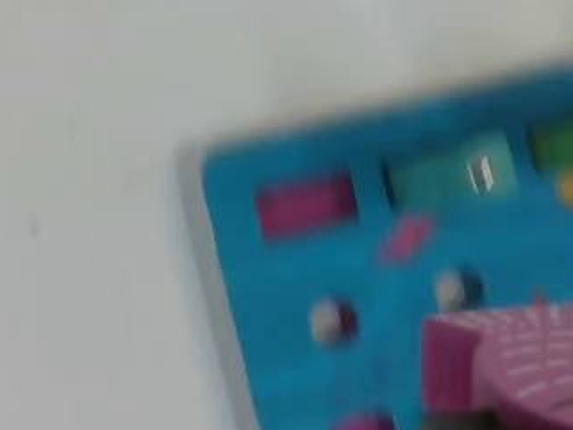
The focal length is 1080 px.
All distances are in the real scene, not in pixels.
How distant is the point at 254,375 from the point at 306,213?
0.142 ft

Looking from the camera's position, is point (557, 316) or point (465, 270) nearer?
point (557, 316)

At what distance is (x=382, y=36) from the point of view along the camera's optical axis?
0.28 m

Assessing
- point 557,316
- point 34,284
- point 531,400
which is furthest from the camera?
point 34,284

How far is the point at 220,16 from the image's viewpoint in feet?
0.91

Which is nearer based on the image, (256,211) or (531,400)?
(531,400)

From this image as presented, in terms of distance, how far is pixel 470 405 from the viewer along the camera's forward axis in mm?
128

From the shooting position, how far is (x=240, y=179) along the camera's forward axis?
0.900 feet

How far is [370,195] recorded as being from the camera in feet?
0.91

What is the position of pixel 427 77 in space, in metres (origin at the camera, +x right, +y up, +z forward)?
(0.035, 0.035, 0.280)

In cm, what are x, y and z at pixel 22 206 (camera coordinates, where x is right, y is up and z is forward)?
(-6.7, 0.2, 27.1)

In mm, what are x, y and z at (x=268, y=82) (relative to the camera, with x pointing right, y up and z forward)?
(-5, 33, 277)

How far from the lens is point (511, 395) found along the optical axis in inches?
4.29

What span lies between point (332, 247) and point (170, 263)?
0.04 metres

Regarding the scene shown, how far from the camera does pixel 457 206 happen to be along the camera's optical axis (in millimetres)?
281

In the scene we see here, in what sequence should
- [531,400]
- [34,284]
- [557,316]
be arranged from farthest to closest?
[34,284] > [557,316] > [531,400]

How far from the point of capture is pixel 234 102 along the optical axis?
276mm

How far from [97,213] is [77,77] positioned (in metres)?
0.04

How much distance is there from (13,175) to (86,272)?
31 millimetres

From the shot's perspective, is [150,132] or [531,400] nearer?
[531,400]

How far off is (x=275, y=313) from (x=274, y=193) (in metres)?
0.03

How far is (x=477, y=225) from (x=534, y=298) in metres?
0.02

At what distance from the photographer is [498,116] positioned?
0.920ft
